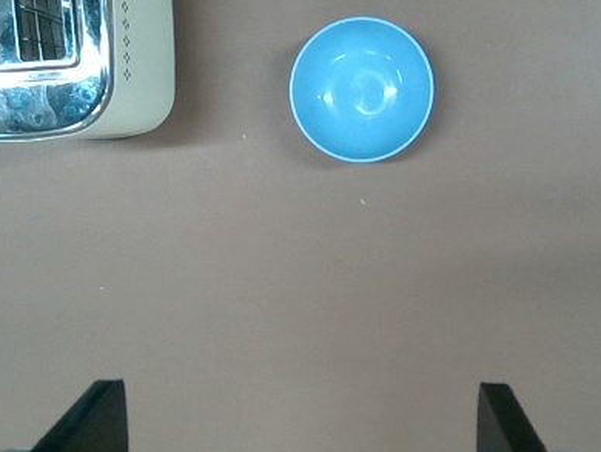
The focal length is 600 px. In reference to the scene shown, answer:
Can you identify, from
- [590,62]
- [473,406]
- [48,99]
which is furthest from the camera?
[473,406]

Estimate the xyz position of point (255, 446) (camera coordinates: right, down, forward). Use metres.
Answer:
(-0.049, 0.240, 0.671)

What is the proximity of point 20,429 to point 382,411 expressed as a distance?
403 millimetres

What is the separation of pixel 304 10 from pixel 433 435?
0.470 metres

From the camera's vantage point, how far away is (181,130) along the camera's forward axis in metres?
0.626

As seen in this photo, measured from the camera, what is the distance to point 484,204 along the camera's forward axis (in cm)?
60.7

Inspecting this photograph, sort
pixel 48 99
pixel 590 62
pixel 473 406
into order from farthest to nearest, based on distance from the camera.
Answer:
pixel 473 406 > pixel 590 62 > pixel 48 99

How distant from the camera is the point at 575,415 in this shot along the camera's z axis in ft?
2.067

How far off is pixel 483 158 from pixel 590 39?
0.521 feet

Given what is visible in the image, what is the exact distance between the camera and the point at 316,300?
0.639 m

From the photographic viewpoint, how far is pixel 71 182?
0.646 meters

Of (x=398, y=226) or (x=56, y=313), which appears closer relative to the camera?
(x=398, y=226)

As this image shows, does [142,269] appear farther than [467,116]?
Yes

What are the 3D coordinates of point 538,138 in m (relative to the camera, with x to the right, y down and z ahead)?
(0.243, -0.090, 0.590)

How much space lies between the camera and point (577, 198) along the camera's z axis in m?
0.595

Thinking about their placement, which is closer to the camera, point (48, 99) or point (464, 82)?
point (48, 99)

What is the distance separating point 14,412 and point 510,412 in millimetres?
689

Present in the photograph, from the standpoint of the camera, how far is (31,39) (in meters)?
0.471

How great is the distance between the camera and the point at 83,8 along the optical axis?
45.1cm

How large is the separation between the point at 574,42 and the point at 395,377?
1.287 ft

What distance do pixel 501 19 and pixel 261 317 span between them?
39.5 centimetres

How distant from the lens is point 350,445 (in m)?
0.660

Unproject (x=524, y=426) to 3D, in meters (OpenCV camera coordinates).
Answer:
(0.048, 0.043, 0.127)
